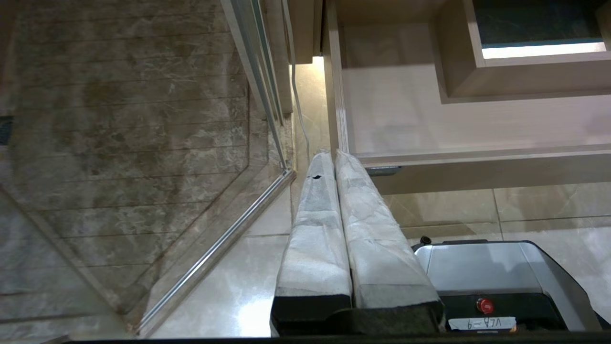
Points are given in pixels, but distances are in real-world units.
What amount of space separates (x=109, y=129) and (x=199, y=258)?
450mm

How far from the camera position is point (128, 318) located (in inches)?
28.71

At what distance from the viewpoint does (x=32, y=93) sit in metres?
0.893

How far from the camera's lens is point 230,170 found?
83.6 cm

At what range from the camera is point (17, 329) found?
0.724 metres

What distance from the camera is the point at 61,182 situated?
82.1cm

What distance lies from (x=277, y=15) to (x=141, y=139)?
558mm

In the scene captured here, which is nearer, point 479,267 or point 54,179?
point 479,267

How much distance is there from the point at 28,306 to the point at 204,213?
1.498 ft

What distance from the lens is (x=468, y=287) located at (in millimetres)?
567

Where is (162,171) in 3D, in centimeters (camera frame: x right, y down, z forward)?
(-38.2, -1.2, 83.0)

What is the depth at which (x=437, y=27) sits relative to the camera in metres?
0.653

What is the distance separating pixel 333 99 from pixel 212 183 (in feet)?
1.464

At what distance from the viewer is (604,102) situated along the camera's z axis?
664 mm

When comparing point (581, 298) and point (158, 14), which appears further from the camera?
point (158, 14)

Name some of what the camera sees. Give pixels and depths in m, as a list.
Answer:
- drawer (478,124): 0.639 m

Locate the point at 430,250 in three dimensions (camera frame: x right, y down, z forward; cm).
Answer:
(23.7, 14.0, 58.1)

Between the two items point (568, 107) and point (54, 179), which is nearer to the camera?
point (568, 107)
